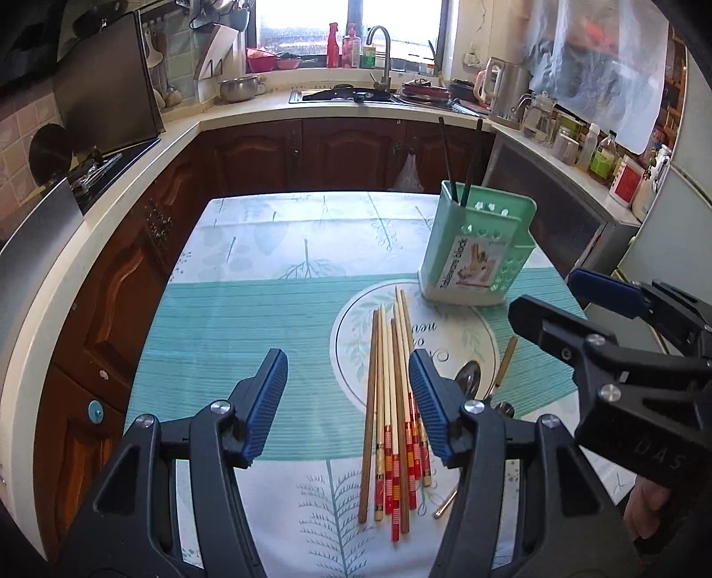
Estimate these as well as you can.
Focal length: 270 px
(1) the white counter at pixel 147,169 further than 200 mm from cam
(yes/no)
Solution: yes
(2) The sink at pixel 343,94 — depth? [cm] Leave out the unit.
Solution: 104.8
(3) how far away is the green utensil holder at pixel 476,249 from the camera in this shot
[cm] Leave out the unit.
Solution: 30.9
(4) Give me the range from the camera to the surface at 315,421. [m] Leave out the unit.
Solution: 0.265
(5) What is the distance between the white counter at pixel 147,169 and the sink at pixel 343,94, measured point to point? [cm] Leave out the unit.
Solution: 93.0
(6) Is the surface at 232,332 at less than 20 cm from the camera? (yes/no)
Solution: no
